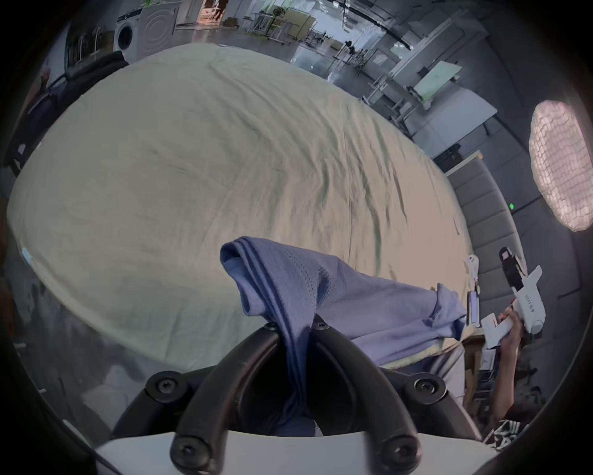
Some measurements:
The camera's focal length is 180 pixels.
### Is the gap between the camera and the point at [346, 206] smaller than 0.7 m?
Yes.

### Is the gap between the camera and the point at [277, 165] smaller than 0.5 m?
Yes.

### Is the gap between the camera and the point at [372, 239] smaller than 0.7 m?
Yes.

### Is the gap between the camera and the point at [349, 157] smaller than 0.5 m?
Yes.

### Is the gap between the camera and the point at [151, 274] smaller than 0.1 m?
No.

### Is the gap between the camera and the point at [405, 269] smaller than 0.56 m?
Yes.

